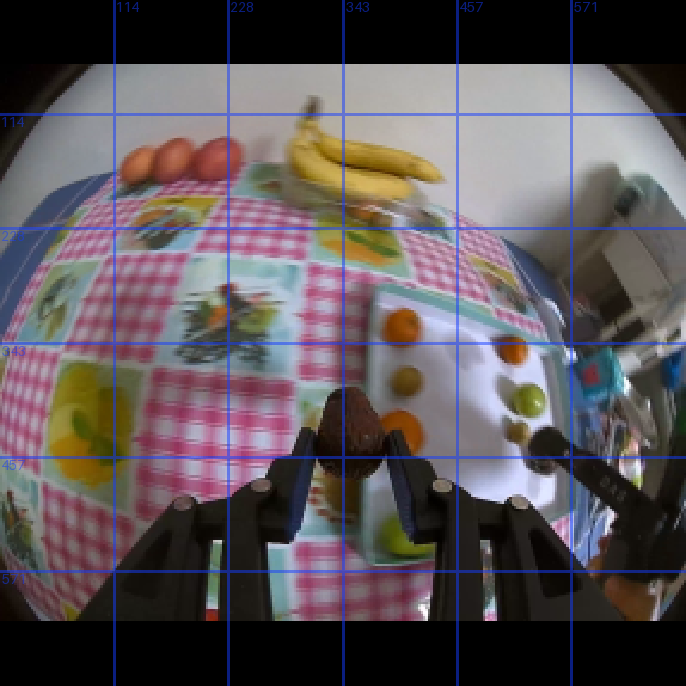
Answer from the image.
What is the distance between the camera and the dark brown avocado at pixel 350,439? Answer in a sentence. The dark brown avocado at pixel 350,439 lies at roughly 10.7 centimetres from the camera.
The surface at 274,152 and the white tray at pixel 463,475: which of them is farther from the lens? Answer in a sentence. Comparing the surface at 274,152 with the white tray at pixel 463,475, the object at greater depth is the surface at 274,152.
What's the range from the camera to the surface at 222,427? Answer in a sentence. The z-distance from the camera to the surface at 222,427 is 17.3 centimetres.
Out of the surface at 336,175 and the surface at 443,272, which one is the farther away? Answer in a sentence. Checking the surface at 336,175 against the surface at 443,272, the farther from the camera turns out to be the surface at 443,272.
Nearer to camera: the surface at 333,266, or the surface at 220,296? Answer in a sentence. When the surface at 333,266 and the surface at 220,296 are compared by distance to the camera, the closer is the surface at 220,296.
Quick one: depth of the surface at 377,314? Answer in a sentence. The surface at 377,314 has a depth from the camera of 24.7 centimetres.
